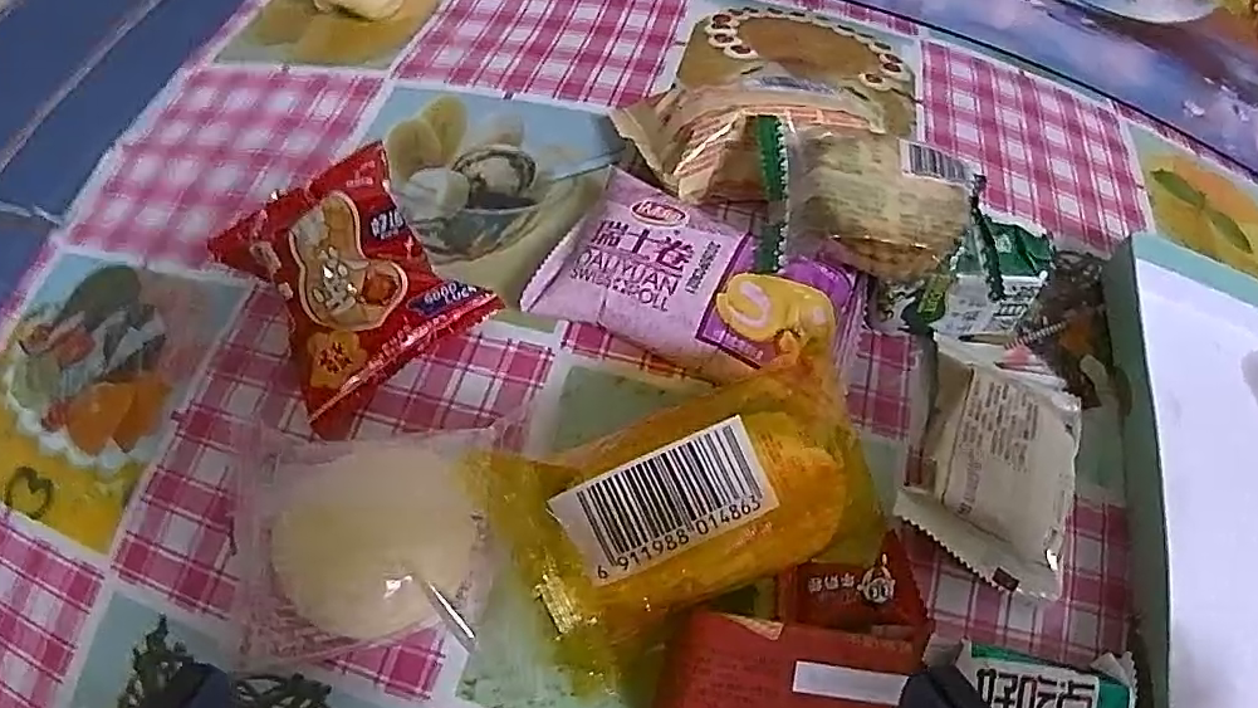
Query: What size is the barcode located at (691, 489) along its longest edge? Report lengths in centimeters.
Result: Approximately 4.9 cm.
